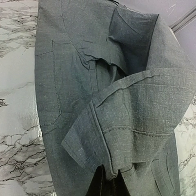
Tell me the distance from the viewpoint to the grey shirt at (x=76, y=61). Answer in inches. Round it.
9 in from the camera.

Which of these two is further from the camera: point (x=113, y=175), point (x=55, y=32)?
Point (x=55, y=32) is further away.

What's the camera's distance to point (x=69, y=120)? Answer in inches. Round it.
7 in from the camera.

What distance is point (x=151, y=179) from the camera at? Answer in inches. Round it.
Roughly 8 in from the viewpoint.

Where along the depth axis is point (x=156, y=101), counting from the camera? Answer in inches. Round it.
The camera is 5 in from point (x=156, y=101).

